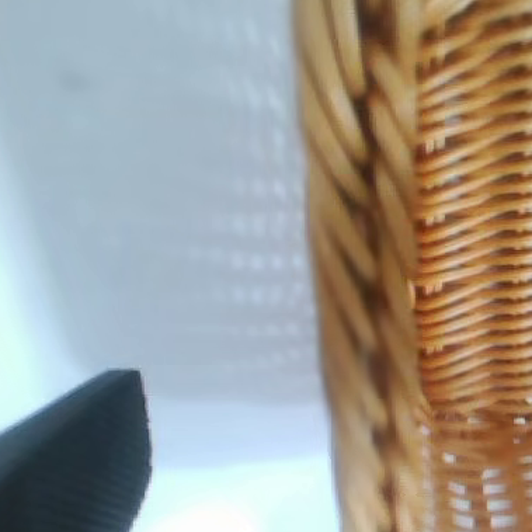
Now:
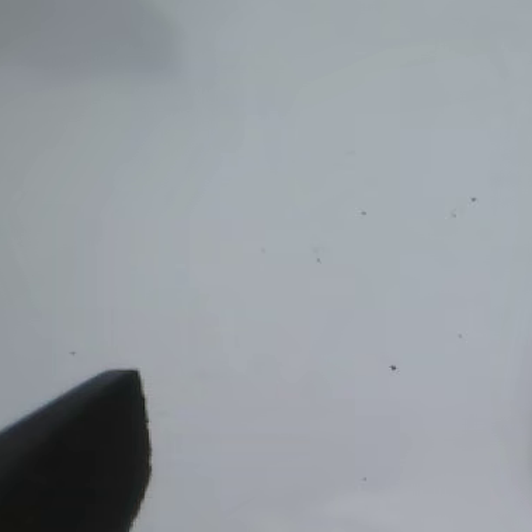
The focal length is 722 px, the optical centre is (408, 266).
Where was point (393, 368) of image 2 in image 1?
out of view
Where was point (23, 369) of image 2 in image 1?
out of view
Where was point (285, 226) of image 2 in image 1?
out of view
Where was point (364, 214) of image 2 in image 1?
out of view
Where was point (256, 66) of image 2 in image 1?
out of view
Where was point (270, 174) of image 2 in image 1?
out of view
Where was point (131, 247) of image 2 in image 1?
out of view
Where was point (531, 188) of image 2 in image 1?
out of view
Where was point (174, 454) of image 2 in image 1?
out of view
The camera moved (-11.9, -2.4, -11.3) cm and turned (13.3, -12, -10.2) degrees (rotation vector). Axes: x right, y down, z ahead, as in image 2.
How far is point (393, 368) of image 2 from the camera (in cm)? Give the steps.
In image 1: out of view, so can't triangulate
Depth by eye ≈ 31.8 cm
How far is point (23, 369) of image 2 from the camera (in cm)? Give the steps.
In image 1: out of view, so can't triangulate
Depth by eye ≈ 31.6 cm
